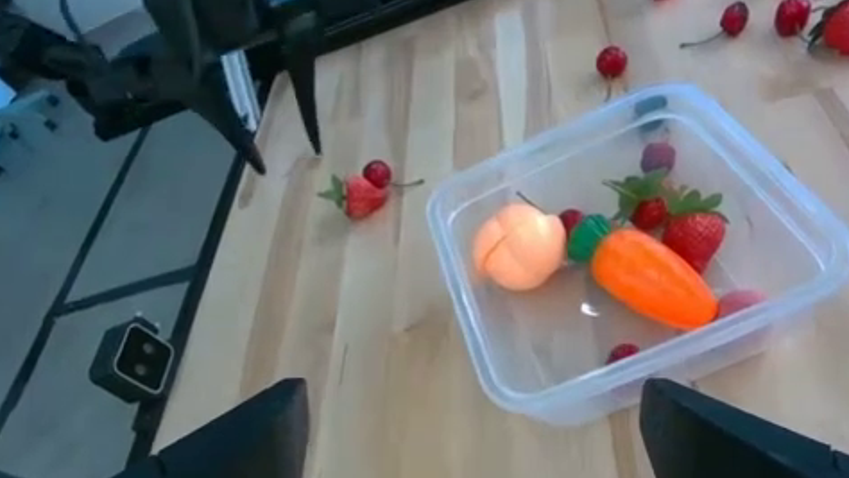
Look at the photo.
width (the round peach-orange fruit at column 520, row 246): 2.2 inches
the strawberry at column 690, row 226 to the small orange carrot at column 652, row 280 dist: 1.7 inches
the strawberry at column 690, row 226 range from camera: 12.5 inches
